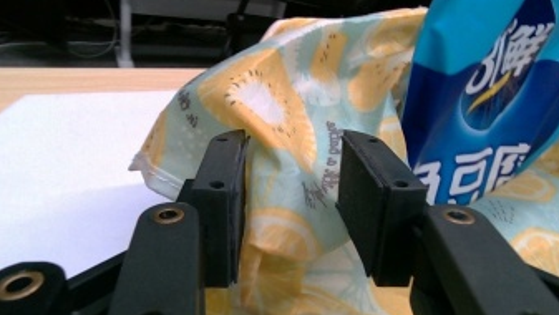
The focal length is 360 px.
[request] Camera distance of the packet at pixel (500, 87)? (Unit: inches)
[reply] 7
